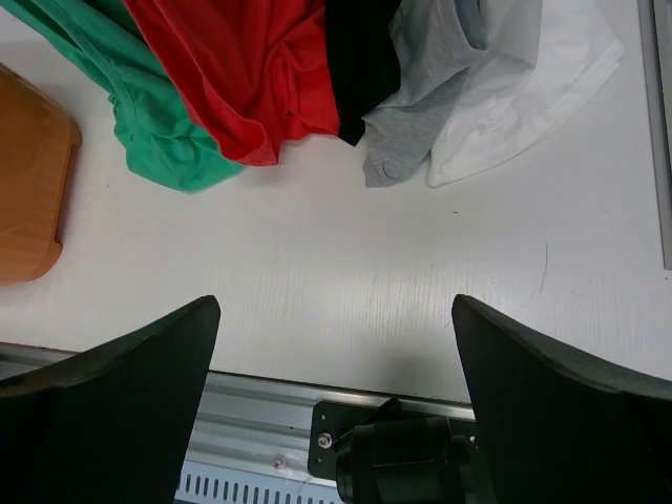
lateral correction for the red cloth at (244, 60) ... left
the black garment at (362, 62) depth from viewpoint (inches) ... 14.2
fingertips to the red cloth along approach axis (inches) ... 11.8
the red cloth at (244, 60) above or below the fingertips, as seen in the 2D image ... above
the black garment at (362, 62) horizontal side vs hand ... right
